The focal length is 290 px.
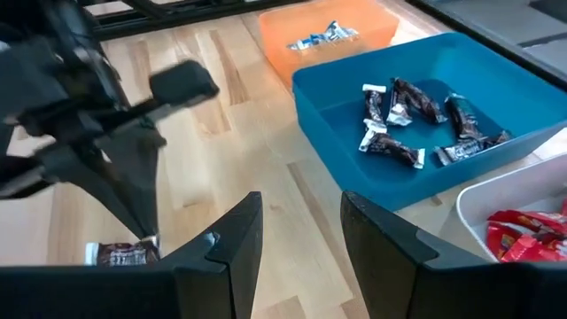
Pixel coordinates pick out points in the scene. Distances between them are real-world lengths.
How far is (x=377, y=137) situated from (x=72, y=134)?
29.1cm

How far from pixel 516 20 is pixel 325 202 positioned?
9.671 feet

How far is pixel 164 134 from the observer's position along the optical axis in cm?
37.4

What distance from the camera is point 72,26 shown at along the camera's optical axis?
8.12 inches

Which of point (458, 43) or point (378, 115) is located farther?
point (458, 43)

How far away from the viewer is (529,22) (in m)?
2.270

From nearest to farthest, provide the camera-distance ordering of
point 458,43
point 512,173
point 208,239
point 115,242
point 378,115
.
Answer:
point 208,239 → point 512,173 → point 115,242 → point 378,115 → point 458,43

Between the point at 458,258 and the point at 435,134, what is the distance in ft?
1.110

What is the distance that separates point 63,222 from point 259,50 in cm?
37.6

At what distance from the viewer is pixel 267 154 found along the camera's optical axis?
0.347 meters

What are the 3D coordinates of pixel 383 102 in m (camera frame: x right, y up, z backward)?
(0.135, 0.074, -0.385)

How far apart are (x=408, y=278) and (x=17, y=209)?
0.394 metres

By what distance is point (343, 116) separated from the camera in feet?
1.258

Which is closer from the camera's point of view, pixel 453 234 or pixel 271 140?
pixel 453 234

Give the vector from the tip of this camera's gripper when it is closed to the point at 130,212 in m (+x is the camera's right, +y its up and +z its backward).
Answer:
(-0.122, -0.022, -0.104)

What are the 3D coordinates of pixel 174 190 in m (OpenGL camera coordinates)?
(-0.117, -0.035, -0.317)

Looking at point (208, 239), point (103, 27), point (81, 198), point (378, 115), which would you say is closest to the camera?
point (208, 239)

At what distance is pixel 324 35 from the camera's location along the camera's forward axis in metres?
0.473

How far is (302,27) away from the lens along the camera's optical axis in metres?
0.486

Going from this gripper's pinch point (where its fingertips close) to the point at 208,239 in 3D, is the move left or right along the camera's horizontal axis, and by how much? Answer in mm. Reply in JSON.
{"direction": "left", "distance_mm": 28}

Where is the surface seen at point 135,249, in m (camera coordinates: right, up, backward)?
(-0.136, -0.085, -0.267)

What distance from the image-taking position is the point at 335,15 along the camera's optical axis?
495 mm

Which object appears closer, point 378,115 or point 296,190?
point 296,190

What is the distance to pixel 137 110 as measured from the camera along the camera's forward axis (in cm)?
21.4

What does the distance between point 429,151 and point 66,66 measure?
348mm

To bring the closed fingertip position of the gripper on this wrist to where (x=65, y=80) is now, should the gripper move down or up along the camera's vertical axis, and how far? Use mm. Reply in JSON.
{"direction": "up", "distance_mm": 62}

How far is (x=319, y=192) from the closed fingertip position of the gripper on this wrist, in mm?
204
